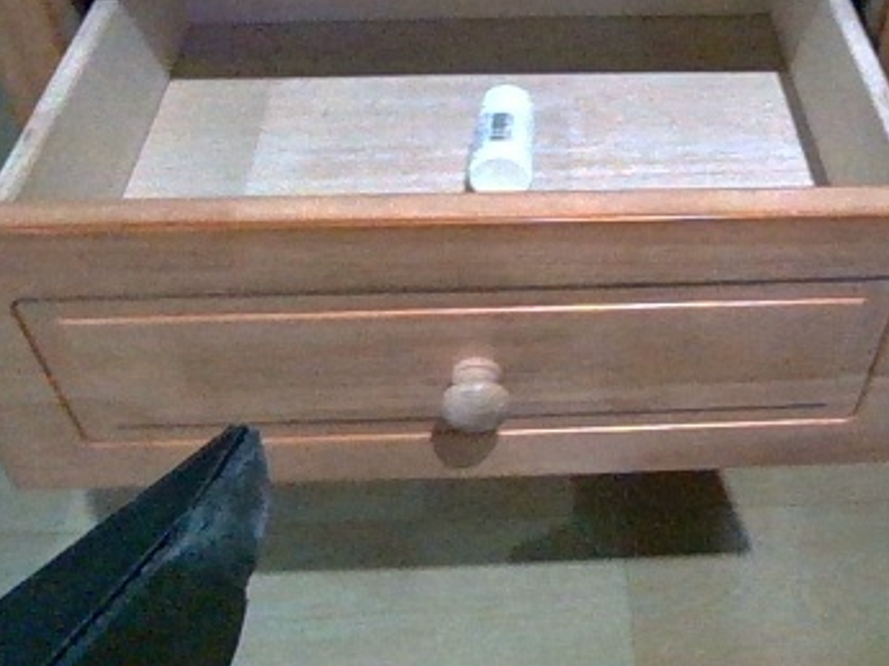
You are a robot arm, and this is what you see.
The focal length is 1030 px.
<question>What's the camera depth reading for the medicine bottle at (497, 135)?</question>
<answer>Approximately 455 millimeters.</answer>
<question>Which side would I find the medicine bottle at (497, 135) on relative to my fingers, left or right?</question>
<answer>Left, judging by the image.</answer>
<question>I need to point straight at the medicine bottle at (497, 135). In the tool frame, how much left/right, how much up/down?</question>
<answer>The gripper should go 45 millimeters to the left and 112 millimeters down.</answer>
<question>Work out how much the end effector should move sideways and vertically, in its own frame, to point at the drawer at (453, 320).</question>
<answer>The sideways and vertical offset from the gripper's axis to the drawer at (453, 320) is 50 millimeters to the left and 117 millimeters down.</answer>
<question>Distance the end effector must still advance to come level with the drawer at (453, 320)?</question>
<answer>Approximately 204 millimeters.</answer>
